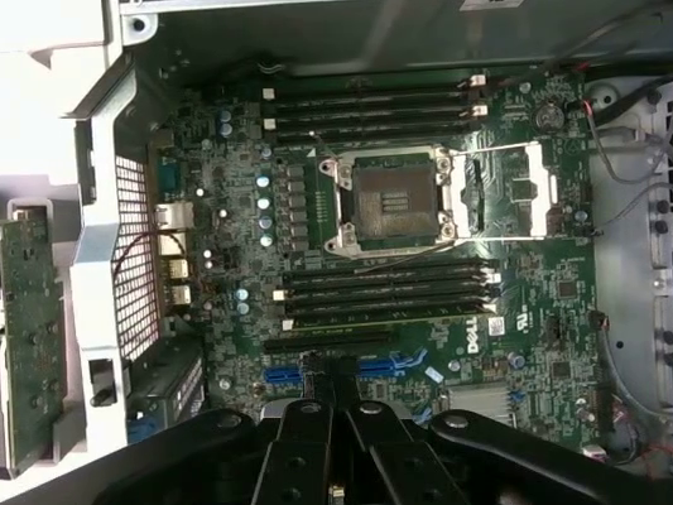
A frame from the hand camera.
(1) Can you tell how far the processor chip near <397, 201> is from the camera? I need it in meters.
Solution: 0.349 m.
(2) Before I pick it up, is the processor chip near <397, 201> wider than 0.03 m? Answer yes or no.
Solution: Yes.
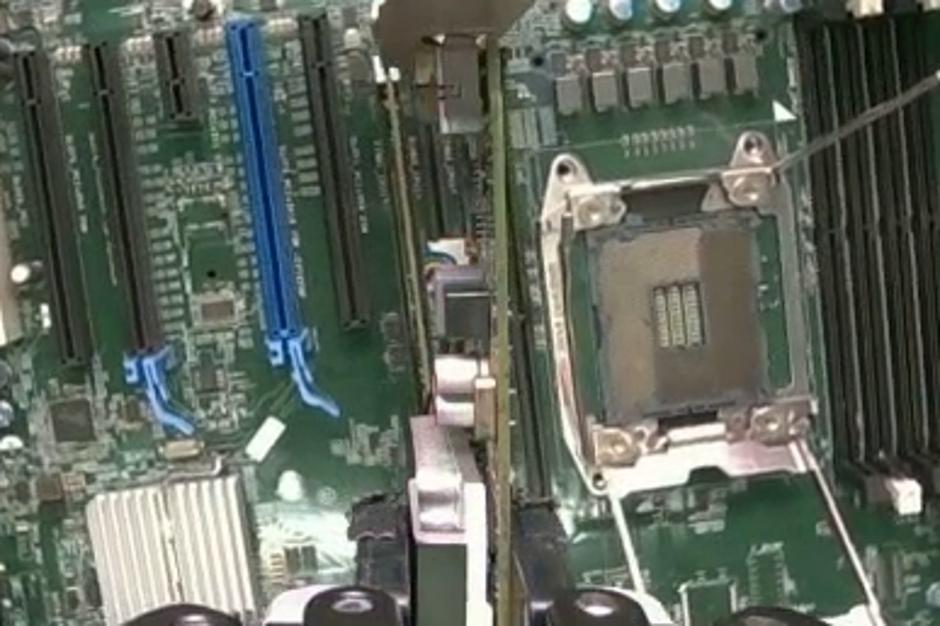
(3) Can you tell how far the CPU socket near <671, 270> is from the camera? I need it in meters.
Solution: 0.282 m.
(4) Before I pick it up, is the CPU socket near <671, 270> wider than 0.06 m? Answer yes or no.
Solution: Yes.
